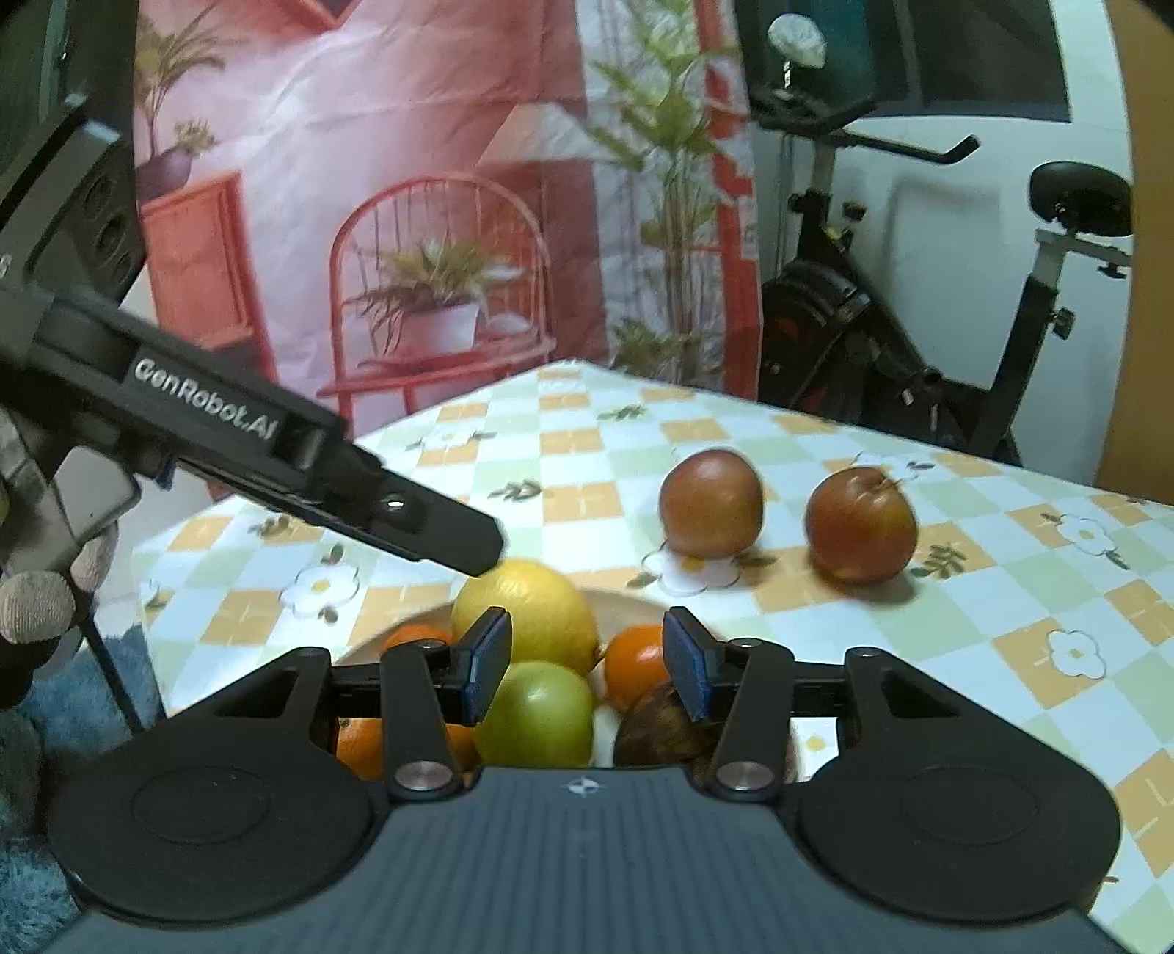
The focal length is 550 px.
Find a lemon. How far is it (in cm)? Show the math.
Pixel: (552, 617)
Edge pixels: (464, 585), (597, 643)
Apparent size = √((597 - 464)² + (643 - 585)²) = 145 px
Real size ≈ 5.7 cm
Depth = focal length · real size / apparent size = 550 · 5.7 / 145 = 21.6 cm
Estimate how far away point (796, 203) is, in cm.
104.2
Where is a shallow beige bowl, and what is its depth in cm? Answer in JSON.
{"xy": [617, 610], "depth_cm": 23.8}
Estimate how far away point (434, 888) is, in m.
0.039
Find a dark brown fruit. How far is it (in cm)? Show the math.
Pixel: (711, 498)
Edge pixels: (711, 450), (711, 558)
Apparent size = 558 - 450 = 108 px
Real size ≈ 5.7 cm
Depth = focal length · real size / apparent size = 550 · 5.7 / 108 = 29.0 cm
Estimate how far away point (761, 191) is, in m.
1.270
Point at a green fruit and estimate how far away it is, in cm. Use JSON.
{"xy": [540, 723], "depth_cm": 15.8}
